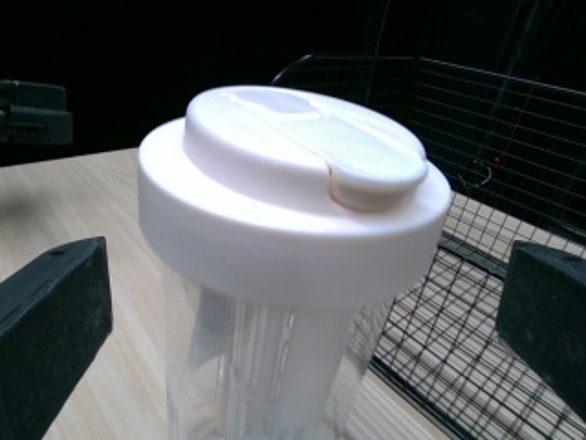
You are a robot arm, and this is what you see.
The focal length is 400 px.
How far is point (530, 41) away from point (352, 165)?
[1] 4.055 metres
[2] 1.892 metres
[2] 1.892 metres
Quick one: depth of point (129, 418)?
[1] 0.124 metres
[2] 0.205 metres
[2] 0.205 metres
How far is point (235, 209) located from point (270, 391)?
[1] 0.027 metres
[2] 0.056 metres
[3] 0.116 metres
[2] 0.056 metres
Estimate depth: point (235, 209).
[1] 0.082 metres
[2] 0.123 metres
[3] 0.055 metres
[1] 0.082 metres
